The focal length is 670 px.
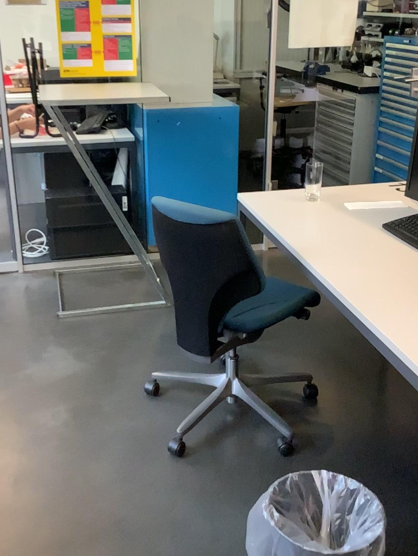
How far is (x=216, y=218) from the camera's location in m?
2.09

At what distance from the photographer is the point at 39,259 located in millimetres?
4055

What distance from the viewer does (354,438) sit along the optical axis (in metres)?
2.52

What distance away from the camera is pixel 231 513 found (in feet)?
7.14

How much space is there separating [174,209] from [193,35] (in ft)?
6.65

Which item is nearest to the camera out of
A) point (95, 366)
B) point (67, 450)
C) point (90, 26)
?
point (67, 450)

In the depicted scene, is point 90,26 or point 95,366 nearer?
point 95,366

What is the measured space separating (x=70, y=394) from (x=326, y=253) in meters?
1.22

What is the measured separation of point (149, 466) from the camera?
2369mm

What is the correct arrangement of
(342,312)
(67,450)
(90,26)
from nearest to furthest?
(342,312), (67,450), (90,26)

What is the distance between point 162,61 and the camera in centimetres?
379

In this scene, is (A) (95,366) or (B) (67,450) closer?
(B) (67,450)

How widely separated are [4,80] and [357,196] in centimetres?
194

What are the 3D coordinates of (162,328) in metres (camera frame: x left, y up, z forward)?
(0.23, -0.25, 3.31)

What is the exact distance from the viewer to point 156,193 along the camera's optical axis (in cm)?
402

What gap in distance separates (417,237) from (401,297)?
480mm

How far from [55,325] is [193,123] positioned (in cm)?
146

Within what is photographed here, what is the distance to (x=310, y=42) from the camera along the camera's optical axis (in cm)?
393

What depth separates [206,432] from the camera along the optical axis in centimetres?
253

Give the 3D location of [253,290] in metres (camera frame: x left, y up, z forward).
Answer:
(-0.15, -0.04, 2.29)

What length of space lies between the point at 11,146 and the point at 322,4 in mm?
2011

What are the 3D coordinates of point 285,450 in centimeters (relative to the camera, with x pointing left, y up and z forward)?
(-27, -61, 243)
